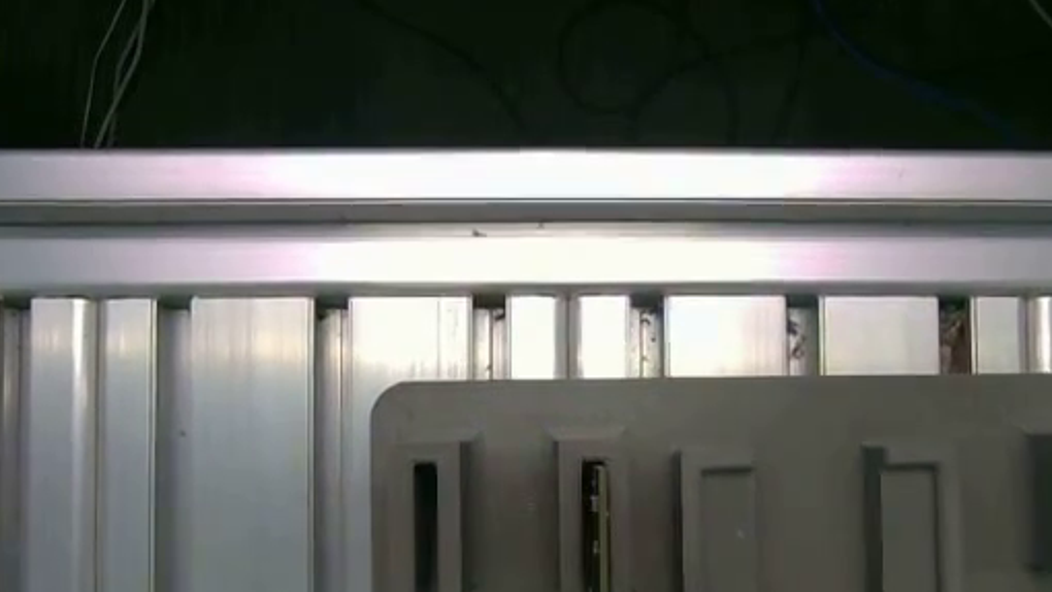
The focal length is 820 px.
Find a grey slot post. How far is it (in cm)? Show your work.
Location: (912, 496)
Opposite edges: (868, 571), (963, 569)
Apparent span = sqrt((963 - 868)^2 + (571 - 569)^2) = 95 px
Physical span: about 2.1 cm
Depth = focal length * physical span / apparent span = 820 * 2.1 / 95 = 18.1 cm
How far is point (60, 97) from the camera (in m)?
1.050
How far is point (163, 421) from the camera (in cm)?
20.6
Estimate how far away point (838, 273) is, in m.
0.209
